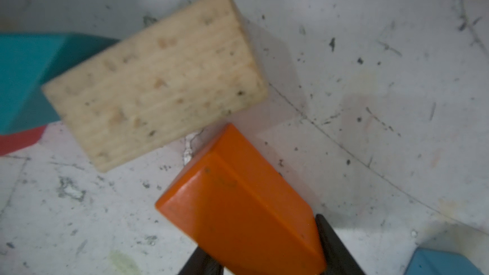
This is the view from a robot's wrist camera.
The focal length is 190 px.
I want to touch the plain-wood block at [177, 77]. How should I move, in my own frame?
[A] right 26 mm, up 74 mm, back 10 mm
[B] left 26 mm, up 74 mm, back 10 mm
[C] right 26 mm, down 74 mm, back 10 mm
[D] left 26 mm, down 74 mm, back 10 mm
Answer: [B]
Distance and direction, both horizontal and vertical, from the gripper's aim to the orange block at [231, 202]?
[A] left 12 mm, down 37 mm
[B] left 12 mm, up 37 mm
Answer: [B]
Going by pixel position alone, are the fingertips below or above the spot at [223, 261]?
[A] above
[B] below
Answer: [A]
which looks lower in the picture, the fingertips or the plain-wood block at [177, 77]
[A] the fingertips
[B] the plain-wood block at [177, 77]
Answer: [A]
